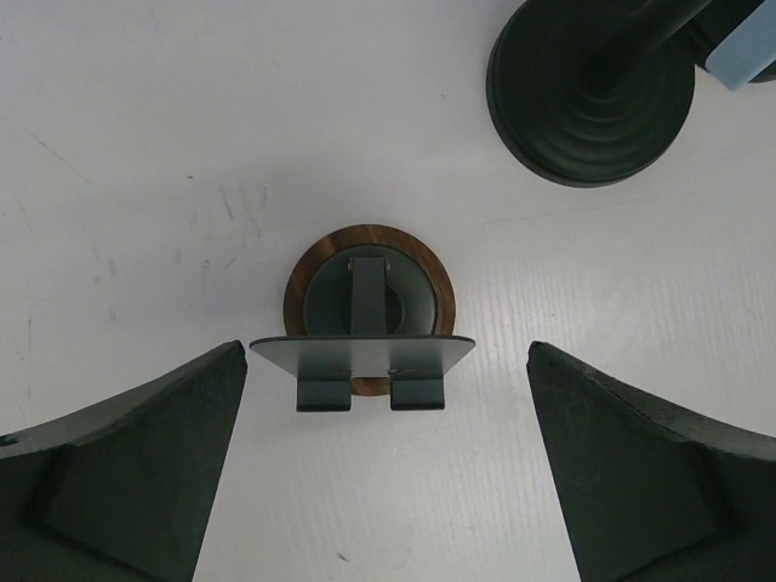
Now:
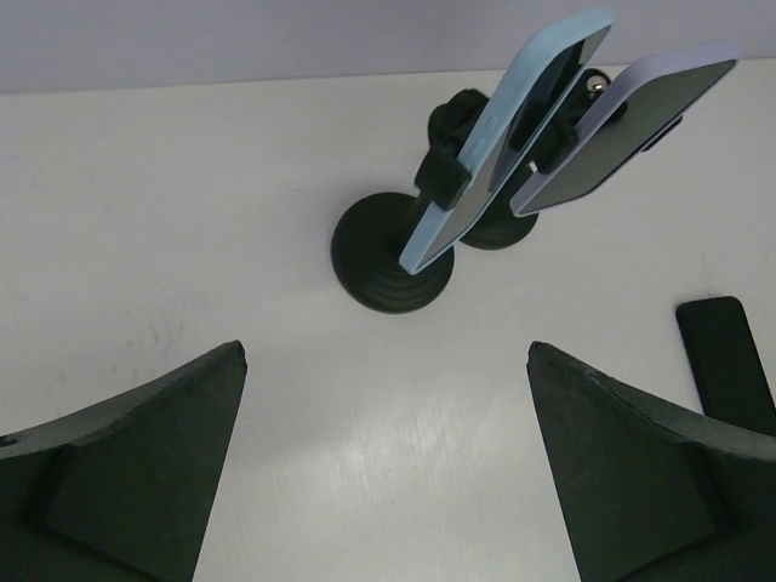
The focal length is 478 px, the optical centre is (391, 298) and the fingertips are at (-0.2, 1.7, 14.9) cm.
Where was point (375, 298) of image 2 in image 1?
[556, 162]
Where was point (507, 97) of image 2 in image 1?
out of view
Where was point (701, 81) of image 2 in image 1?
out of view
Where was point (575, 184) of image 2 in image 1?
out of view
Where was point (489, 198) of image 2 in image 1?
out of view
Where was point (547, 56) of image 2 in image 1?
out of view
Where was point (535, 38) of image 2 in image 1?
out of view
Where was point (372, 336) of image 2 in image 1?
[543, 221]
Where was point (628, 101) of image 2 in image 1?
out of view
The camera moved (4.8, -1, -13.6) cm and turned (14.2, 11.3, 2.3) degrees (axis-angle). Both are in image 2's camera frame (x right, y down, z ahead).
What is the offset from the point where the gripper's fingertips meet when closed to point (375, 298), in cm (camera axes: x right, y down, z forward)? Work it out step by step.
Match in image 1: (556, 162)
Lens distortion: small
Corrected for the turn = (556, 162) rotated by (-14.2, -11.3, -2.3) degrees = (449, 283)
Disparity in x = 449 - 375 = 74 px
Pixels from centre = 449 - 391 = 58 px
Depth = (focal length · move right - pixels from centre · move ahead) / disparity = (478 · 4.8 - 58 · (-13.6)) / 74 = (2294.4 - (-788.8)) / 74 = 3083.2 / 74 = 41.7 cm
Right of the camera = (x - centre x) · depth / focal length = (375 - 391) · 41.7 / 478 = -1.4 cm
Down from the camera = (y - centre y) · depth / focal length = (298 - 298) · 41.7 / 478 = 0.0 cm
Offset = (right, down, depth) - fingertips = (-1.4, 0.0, 41.7) - (-0.2, 1.7, 14.9) = (-1.2, -1.7, 26.8) cm
Between the fingers? no
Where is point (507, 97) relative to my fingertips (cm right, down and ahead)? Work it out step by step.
Match in image 1: out of view, so can't triangulate
Depth by eye ≈ 18.7 cm
Right of the camera = (x - centre x) · depth / focal length = (507 - 391) · 18.7 / 478 = 4.5 cm
Down from the camera = (y - centre y) · depth / focal length = (97 - 298) · 18.7 / 478 = -7.9 cm
Offset = (right, down, depth) - fingertips = (4.5, -7.9, 18.7) - (-0.2, 1.7, 14.9) = (4.7, -9.6, 3.8) cm
Between the fingers? no
